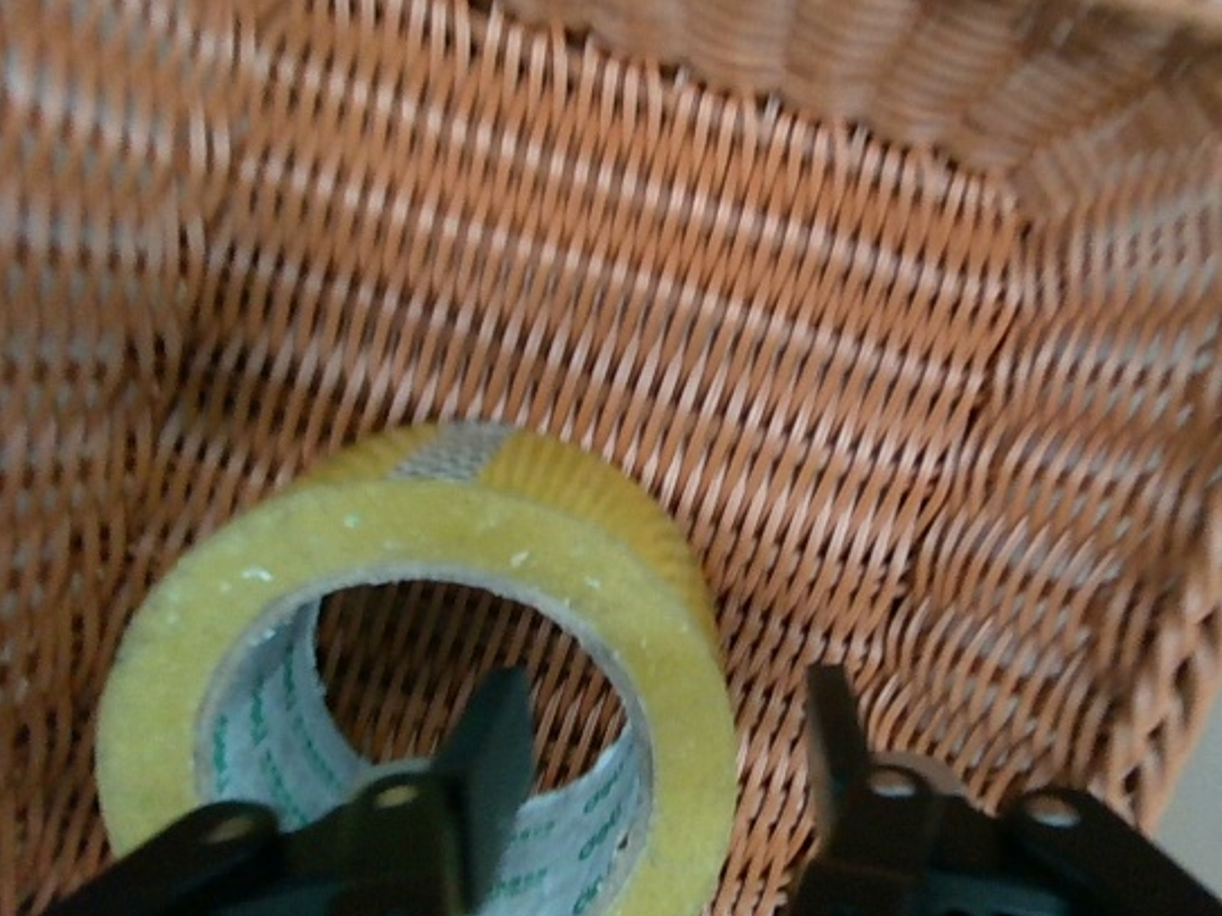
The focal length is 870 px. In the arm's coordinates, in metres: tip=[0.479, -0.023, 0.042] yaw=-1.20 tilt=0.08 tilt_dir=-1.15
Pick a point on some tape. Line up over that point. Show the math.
Tape: at (214, 714)
Where the gripper would land: (666, 709)
Error right in the picture ≈ -0.077 m
Error up in the picture ≈ 0.007 m
Picture right, in the arm's axes = (cos(yaw), sin(yaw)) = (cos(-1.20), sin(-1.20)) = (0.362, -0.932)
Picture up, in the arm's axes = (-sin(yaw), cos(yaw)) = (0.932, 0.362)
Move = error right · picture right + error up · picture up = -0.077 · (0.362, -0.932) + 0.007 · (0.932, 0.362) = (-0.021, 0.074) m
New position = tip + move = (0.479, -0.023) + (-0.021, 0.074) = (0.458, 0.051) m
Distance to move = √((-0.021)² + 0.074²) = 0.077 m
Already lined up (within 0.02 m)? 0.077 ≥ 0.02, so no
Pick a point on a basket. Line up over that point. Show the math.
Basket: at (930, 208)
Where the gripper would land: (666, 709)
Error right in the picture ≈ 0.061 m
Error up in the picture ≈ 0.096 m
Picture right, in the arm's axes = (cos(yaw), sin(yaw)) = (cos(-1.20), sin(-1.20)) = (0.362, -0.932)
Picture up, in the arm's axes = (-sin(yaw), cos(yaw)) = (0.932, 0.362)
Move = error right · picture right + error up · picture up = 0.061 · (0.362, -0.932) + 0.096 · (0.932, 0.362) = (0.112, -0.022) m
New position = tip + move = (0.479, -0.023) + (0.112, -0.022) = (0.591, -0.045) m
Distance to move = √(0.112² + (-0.022)²) = 0.114 m
Already lined up (within 0.02 m)? 0.114 ≥ 0.02, so no
